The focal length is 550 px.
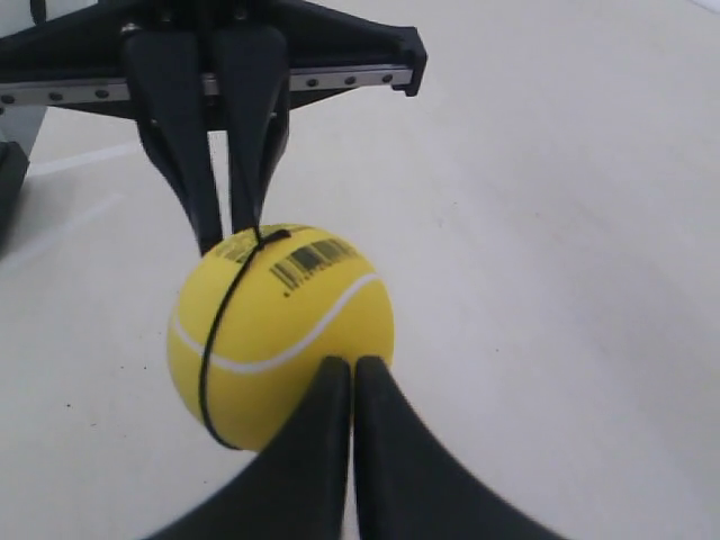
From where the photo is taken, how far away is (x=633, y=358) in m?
0.299

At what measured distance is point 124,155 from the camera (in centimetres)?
50.1

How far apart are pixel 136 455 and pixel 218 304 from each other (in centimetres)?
20.8

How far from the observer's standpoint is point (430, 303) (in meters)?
0.339

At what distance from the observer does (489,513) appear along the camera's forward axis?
0.210 feet

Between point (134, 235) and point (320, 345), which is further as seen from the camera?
point (134, 235)

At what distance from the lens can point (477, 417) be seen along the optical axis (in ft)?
0.917

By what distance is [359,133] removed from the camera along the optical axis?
0.499 meters

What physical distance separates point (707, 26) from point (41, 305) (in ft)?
2.286

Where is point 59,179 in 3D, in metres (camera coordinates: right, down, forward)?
(-0.258, -0.059, 0.481)

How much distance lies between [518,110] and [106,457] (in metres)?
0.422

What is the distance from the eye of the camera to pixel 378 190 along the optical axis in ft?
1.418

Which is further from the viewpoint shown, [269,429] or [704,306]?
[704,306]

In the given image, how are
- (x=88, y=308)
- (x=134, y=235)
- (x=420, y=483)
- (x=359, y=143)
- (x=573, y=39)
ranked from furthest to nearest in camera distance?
1. (x=573, y=39)
2. (x=359, y=143)
3. (x=134, y=235)
4. (x=88, y=308)
5. (x=420, y=483)

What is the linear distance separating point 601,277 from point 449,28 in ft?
1.394

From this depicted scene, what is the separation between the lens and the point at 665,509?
24.0 cm

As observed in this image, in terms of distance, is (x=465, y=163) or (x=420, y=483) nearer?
(x=420, y=483)

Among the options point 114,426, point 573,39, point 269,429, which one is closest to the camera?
point 269,429

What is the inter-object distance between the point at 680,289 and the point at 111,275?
36.3 centimetres

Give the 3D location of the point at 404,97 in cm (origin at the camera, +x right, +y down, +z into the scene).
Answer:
(4.5, -14.7, 54.3)

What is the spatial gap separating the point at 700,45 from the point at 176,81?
60.3 cm

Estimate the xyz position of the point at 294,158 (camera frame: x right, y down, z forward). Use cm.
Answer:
(-5.5, -7.7, 47.7)

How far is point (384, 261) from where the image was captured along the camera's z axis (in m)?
0.371
